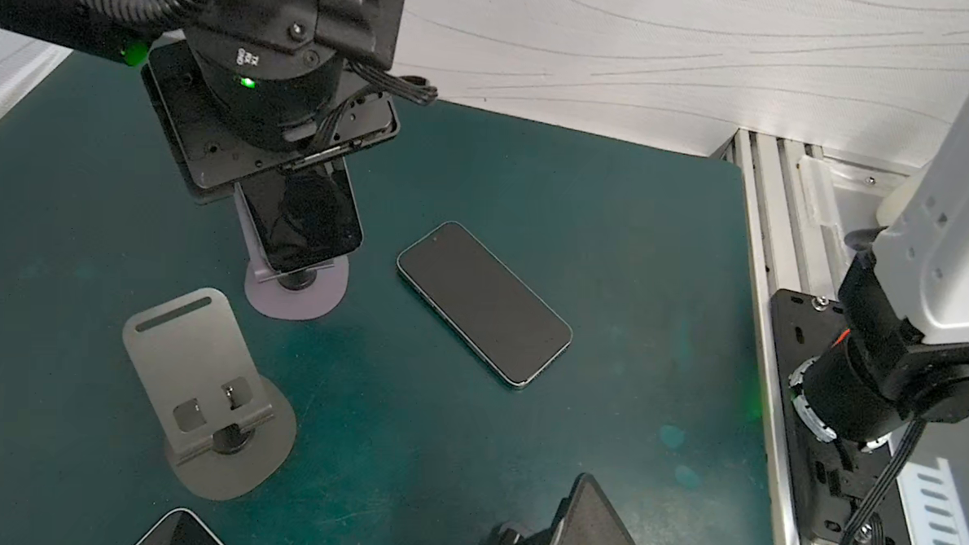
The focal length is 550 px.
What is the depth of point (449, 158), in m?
0.541
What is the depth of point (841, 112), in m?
0.555
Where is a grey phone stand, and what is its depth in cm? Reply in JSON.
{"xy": [227, 417], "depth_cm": 32.2}
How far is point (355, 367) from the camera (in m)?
0.411
